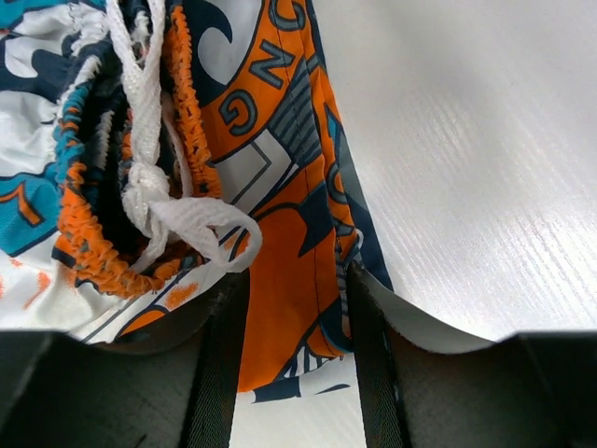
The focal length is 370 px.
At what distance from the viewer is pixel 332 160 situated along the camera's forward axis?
0.525ft

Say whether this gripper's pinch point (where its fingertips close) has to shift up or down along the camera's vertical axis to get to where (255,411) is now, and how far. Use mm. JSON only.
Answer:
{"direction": "down", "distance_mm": 83}

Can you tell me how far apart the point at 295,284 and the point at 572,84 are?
142mm

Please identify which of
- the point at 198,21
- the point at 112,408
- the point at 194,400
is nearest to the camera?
the point at 112,408

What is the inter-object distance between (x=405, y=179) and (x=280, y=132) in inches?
2.38

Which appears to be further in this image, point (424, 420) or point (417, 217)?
point (417, 217)

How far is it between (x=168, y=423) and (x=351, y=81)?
0.491 ft

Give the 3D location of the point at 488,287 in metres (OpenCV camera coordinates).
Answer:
(0.083, 0.028, 0.164)

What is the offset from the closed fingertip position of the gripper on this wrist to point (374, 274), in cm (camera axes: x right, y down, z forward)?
(3.3, 0.4, 1.3)

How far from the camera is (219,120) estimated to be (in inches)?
6.57

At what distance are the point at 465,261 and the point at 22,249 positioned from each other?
0.183 meters

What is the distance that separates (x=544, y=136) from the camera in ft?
0.501

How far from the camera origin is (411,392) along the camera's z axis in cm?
6.5

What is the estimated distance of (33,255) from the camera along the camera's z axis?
137 mm

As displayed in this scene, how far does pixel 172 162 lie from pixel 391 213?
0.097 m

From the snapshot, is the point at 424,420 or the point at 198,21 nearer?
the point at 424,420

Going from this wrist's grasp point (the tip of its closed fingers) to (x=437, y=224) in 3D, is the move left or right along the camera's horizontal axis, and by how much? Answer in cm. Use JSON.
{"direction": "right", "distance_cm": 6.2}

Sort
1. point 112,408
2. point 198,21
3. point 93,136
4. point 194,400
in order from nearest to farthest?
1. point 112,408
2. point 194,400
3. point 93,136
4. point 198,21

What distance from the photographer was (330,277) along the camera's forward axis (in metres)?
0.161

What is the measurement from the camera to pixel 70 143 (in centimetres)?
11.8

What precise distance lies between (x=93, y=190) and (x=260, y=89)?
82mm

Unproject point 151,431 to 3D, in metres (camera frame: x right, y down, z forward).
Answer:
(-0.026, 0.035, 0.060)

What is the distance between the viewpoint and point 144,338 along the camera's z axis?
75 mm

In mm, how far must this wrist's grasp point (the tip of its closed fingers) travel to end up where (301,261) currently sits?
13

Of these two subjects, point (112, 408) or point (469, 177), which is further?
point (469, 177)

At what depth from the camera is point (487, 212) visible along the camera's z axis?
0.527 ft

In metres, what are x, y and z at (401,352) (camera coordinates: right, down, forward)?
(0.019, 0.025, 0.071)
